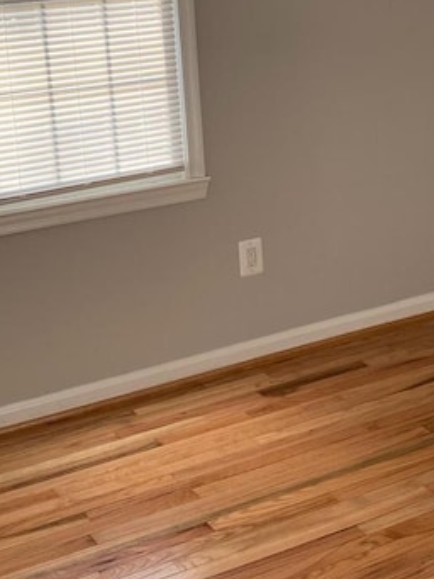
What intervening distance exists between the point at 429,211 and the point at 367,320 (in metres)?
0.49

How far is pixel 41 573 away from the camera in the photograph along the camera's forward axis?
2.83 metres

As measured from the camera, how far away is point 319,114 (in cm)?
381

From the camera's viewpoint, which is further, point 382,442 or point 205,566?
point 382,442

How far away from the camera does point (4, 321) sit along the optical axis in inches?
137

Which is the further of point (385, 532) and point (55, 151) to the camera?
point (55, 151)

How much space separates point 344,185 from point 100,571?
1.74 metres

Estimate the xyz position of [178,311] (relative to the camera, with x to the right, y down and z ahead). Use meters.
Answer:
(-0.13, 0.07, 3.76)

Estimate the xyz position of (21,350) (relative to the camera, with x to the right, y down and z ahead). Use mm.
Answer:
(-632, 191, 3524)

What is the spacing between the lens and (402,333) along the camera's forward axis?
4114 millimetres

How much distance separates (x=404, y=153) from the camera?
4.02 metres

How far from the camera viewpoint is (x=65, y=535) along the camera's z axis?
2.98 metres

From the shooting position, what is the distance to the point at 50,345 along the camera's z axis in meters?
3.57

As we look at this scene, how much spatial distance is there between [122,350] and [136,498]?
0.68m

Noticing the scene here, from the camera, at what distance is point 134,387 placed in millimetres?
3753

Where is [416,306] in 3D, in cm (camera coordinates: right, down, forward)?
(79, 6, 424)

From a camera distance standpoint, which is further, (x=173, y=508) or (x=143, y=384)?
(x=143, y=384)

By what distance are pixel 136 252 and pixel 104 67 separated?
636mm

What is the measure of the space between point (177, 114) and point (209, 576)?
1533 millimetres

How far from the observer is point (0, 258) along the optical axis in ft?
11.2

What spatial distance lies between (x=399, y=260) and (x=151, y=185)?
112 cm
